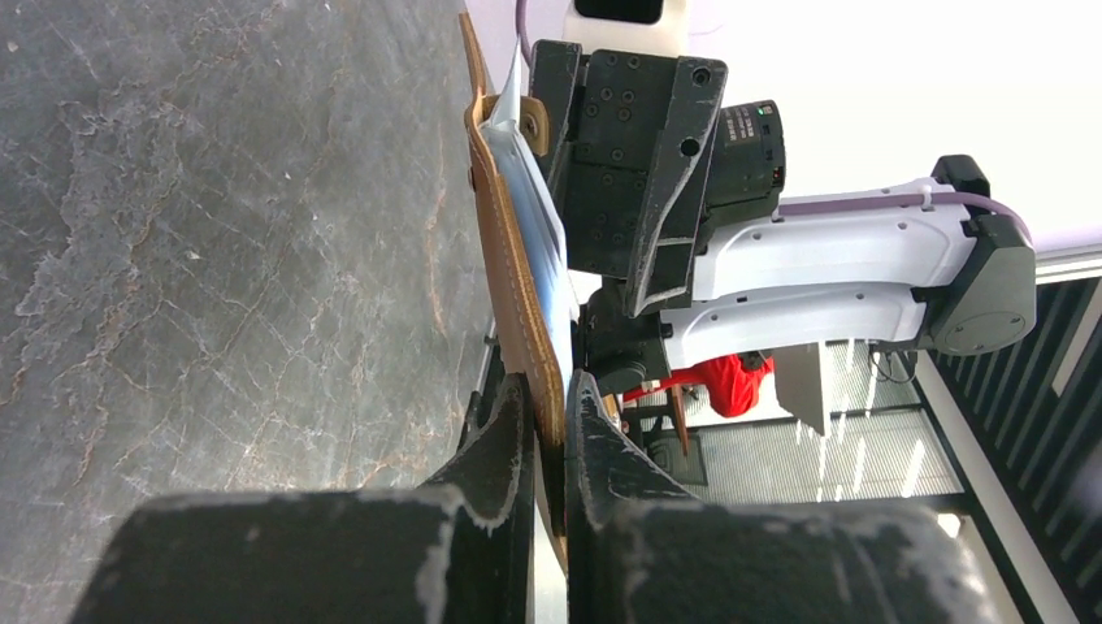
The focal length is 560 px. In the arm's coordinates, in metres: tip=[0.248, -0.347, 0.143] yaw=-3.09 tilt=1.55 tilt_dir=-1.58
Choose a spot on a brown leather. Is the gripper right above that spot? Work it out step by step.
Brown leather: at (537, 371)
Going straight down, the gripper lands at: (161, 448)
Offset right in the picture ≈ -0.029 m, after correcting for the viewing angle (in raw pixels, the point is right of the landing spot)
Offset up in the picture ≈ -0.013 m, after correcting for the viewing angle (in raw pixels, the point is above the landing spot)
Picture right, in the arm's axes = (cos(yaw), sin(yaw)) = (cos(-3.09), sin(-3.09)) = (-0.999, -0.052)
Picture up, in the arm's axes = (-sin(yaw), cos(yaw)) = (0.052, -0.999)
Move = offset right × picture right + offset up × picture up = -0.029 × (-0.999, -0.052) + (-0.013) × (0.052, -0.999) = (0.028, 0.014) m
Goal = tip + move = (0.248, -0.347) + (0.028, 0.014) = (0.276, -0.333) m
Distance to move = √(0.028² + 0.014²) = 0.031 m
Lined up (within 0.02 m)? 0.031 ≥ 0.02, so no
